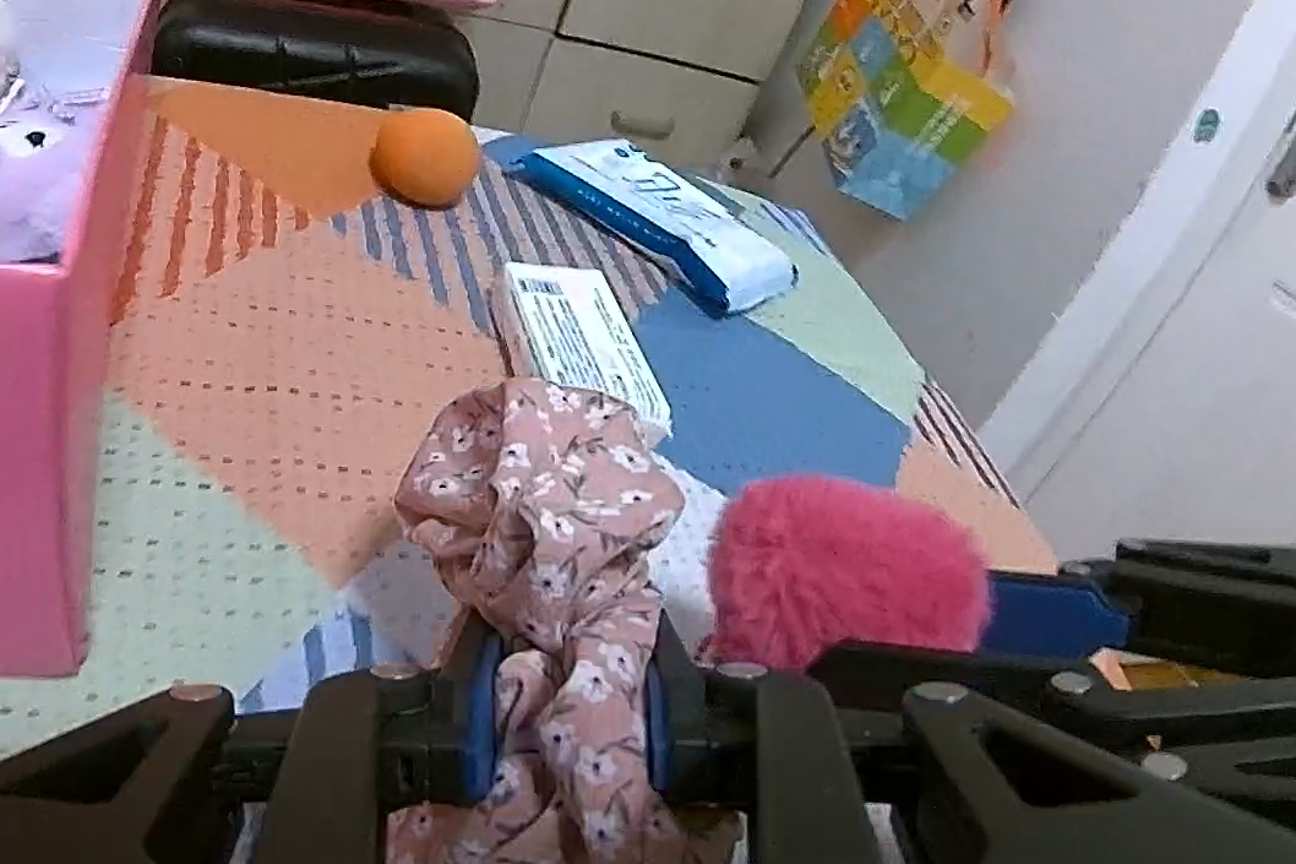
Suppose you stand behind the camera facing the same way. Which shoulder, right or left, is the black case at pixel 317,48 farther from? Return JSON.
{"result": "right"}
If both were identical tools, which would look smaller to this wrist camera, the pink floral fabric scrunchie at pixel 538,507 or the orange ball at pixel 424,155? Return JSON.
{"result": "the orange ball"}
Would pulling the orange ball at pixel 424,155 to the right bring it closer to the centre of the photo? Return JSON.
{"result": "yes"}
Which half of a non-mirrored copy of this photo contains the part of the black case at pixel 317,48, left or right? Return JSON.
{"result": "left"}
Compared with the white packet at pixel 581,330, does the pink floral fabric scrunchie at pixel 538,507 need the focus ring turned more toward minimum focus? Return JSON.
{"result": "yes"}
